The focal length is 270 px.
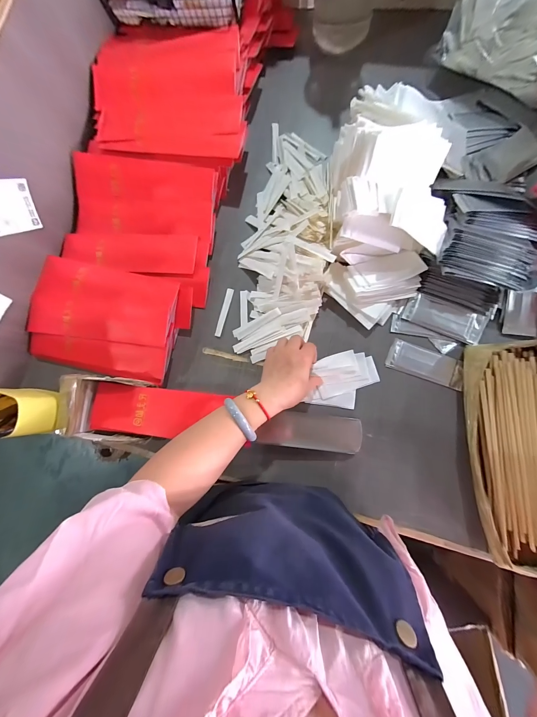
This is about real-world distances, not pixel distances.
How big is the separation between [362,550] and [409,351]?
30.4 cm

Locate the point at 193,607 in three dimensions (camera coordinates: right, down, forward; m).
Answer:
(-0.053, 0.174, 0.187)

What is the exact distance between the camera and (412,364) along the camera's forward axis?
443mm

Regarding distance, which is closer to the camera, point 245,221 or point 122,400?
point 122,400

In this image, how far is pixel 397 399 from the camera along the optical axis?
444 mm

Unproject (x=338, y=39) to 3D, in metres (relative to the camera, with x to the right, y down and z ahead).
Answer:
(0.138, -0.624, 0.525)

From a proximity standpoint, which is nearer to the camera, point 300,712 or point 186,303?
point 300,712

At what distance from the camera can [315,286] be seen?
43.9 cm

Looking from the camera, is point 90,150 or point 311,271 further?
point 90,150

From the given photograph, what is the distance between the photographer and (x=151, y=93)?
494 mm

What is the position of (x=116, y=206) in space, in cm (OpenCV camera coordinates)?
(-29.3, -29.4, 51.7)

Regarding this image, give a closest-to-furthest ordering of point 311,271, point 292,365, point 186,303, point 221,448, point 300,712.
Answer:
point 300,712 < point 221,448 < point 292,365 < point 311,271 < point 186,303

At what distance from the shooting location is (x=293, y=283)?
0.444 m

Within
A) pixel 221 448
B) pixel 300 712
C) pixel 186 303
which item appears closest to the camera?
pixel 300 712

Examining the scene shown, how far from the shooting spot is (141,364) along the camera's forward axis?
0.466 meters

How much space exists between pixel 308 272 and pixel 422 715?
446mm

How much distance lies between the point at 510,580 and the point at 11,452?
2018 mm

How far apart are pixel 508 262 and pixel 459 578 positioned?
0.840 metres

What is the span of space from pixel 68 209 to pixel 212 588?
676mm

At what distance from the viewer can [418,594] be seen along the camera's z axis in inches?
9.40

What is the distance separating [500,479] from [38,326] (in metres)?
0.795

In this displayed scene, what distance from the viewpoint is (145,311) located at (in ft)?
1.523

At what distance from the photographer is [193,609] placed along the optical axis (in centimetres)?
18.6
